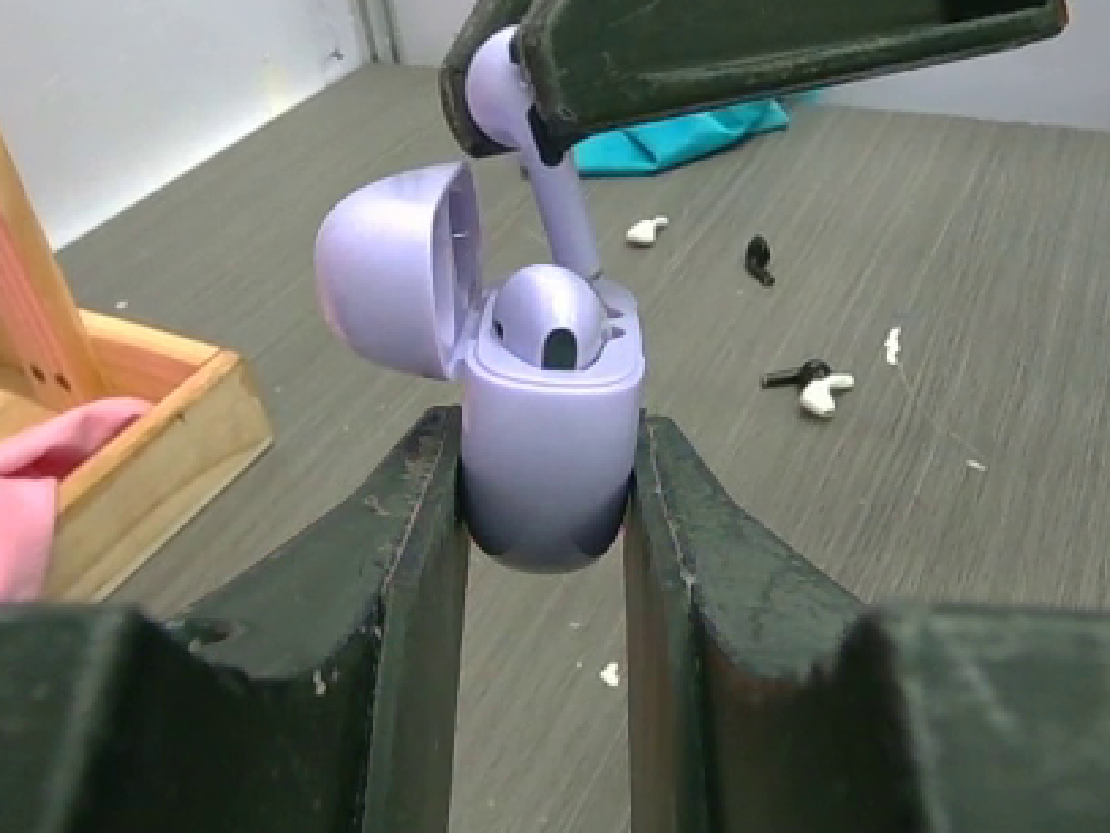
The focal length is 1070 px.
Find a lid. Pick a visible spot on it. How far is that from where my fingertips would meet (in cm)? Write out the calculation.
Where the fingertips would meet: pixel (537, 435), depth ≈ 14.9 cm
Lid: pixel (398, 246), depth ≈ 11.7 cm
Ahead = object depth - fingertip depth = 11.7 - 14.9 = -3.2 cm
Right of the fingertips ≈ -1.5 cm
Down from the fingertips ≈ -2.4 cm
Straight-line distance = √(ahead² + right² + down²) = √((-3.2)² + (-1.5)² + (-2.4)²) = 4.3 cm
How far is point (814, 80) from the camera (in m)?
0.140
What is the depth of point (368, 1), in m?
0.992
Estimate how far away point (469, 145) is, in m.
0.137
